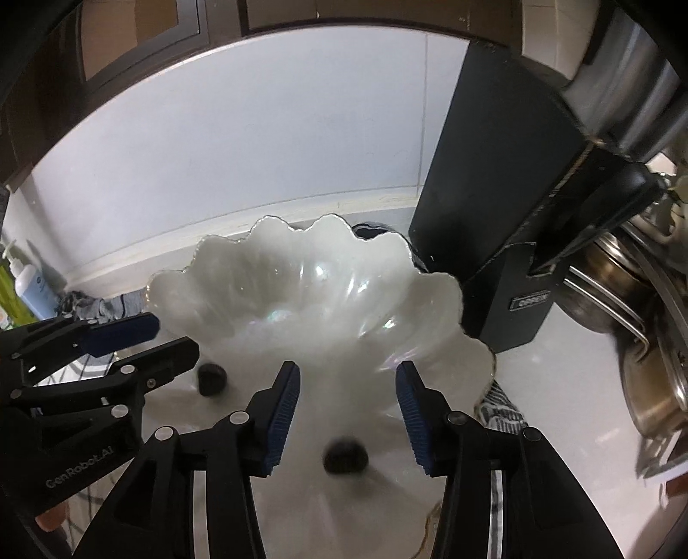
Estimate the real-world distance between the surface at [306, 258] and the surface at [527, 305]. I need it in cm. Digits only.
19.6

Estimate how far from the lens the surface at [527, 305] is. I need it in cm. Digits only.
17.0

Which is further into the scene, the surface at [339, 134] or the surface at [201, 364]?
surface at [339, 134]

